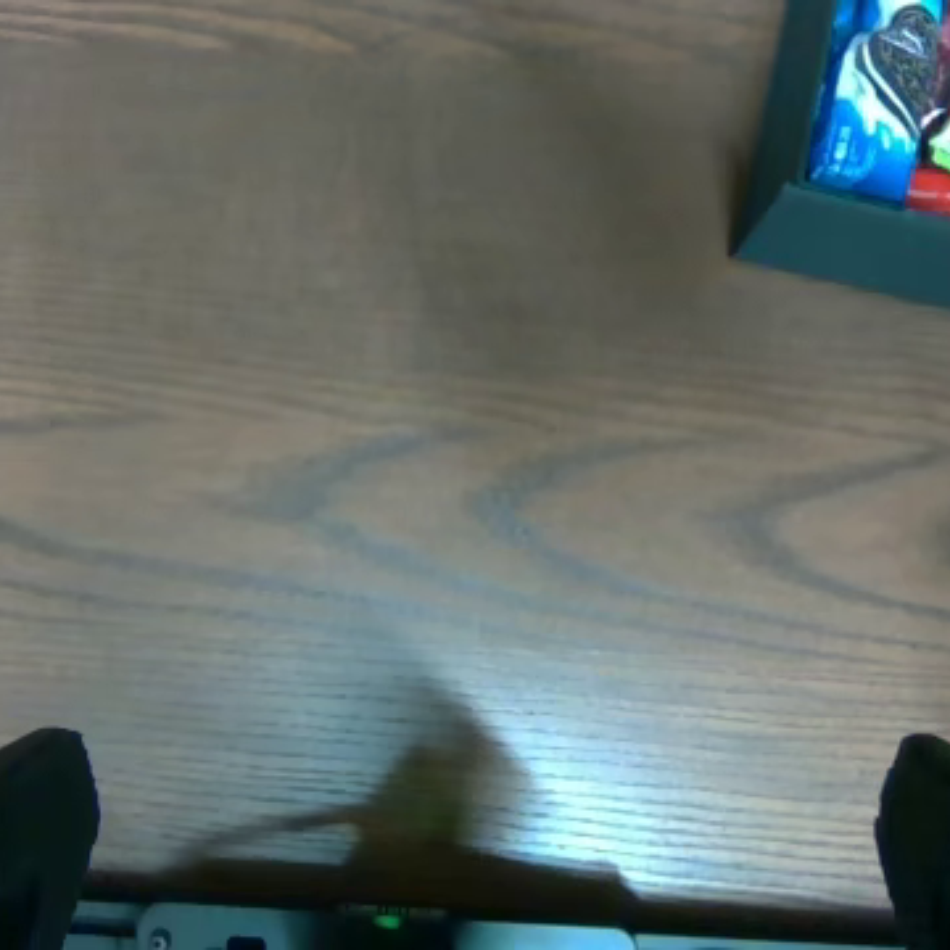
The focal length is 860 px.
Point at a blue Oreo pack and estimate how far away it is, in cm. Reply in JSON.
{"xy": [880, 83], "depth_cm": 31.1}
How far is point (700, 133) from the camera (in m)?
0.40
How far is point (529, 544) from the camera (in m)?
0.38
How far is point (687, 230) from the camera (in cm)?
39.5
